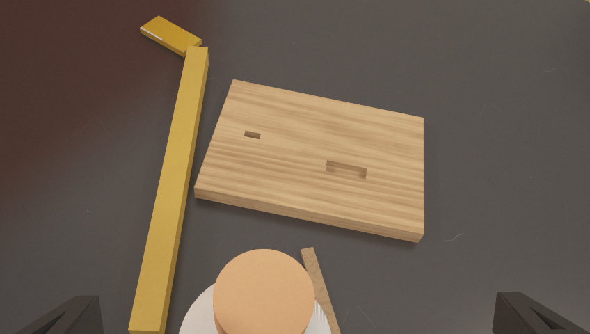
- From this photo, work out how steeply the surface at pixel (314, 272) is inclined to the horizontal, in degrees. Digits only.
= 0
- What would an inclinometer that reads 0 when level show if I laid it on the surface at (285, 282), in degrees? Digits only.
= 0
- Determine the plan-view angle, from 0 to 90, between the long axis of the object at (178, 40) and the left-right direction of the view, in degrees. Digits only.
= 33
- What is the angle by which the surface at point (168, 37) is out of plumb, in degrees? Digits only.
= 89
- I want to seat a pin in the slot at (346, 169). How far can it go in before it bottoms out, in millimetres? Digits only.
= 7
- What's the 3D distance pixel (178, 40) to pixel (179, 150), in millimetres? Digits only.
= 142
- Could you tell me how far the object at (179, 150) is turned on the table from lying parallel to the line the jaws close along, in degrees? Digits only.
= 90
